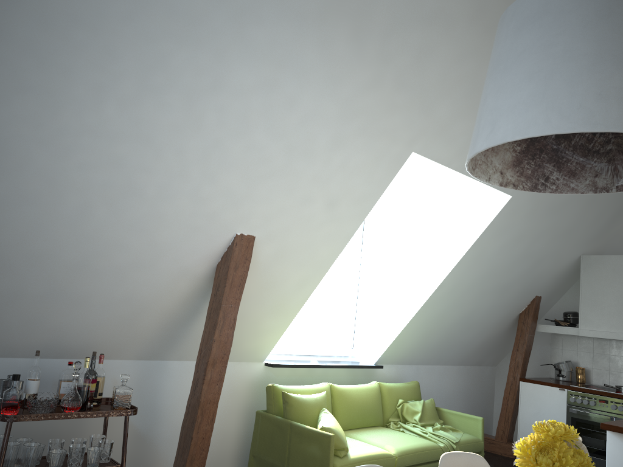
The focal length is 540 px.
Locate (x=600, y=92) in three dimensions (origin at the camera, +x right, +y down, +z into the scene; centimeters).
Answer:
(77, -38, 144)

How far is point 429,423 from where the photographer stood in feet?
16.5

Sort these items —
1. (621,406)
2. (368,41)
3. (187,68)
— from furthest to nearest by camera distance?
1. (621,406)
2. (368,41)
3. (187,68)

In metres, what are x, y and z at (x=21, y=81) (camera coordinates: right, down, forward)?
(-1.26, -0.66, 2.34)

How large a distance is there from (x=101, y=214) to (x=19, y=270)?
0.54m

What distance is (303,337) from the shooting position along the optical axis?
26.3 metres

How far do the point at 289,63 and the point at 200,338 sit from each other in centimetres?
213

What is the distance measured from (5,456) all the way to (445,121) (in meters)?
3.30

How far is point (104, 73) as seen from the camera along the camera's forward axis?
248cm

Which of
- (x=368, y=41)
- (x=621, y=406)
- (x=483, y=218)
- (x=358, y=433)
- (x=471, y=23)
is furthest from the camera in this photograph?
(x=621, y=406)

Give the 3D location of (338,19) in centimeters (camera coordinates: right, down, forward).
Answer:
(14, -113, 285)

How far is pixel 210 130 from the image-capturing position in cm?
292

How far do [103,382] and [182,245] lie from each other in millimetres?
999

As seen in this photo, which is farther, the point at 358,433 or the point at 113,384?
the point at 358,433

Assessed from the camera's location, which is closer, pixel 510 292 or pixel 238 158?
pixel 238 158

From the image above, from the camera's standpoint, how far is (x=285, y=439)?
3.96 m

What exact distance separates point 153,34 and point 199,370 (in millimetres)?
2090

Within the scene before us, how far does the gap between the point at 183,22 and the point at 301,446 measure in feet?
9.43

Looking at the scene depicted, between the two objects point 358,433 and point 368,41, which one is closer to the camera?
point 368,41

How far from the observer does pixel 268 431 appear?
162 inches

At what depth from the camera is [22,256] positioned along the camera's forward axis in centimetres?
288

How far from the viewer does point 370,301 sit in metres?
5.69

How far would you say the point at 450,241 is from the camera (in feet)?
16.7
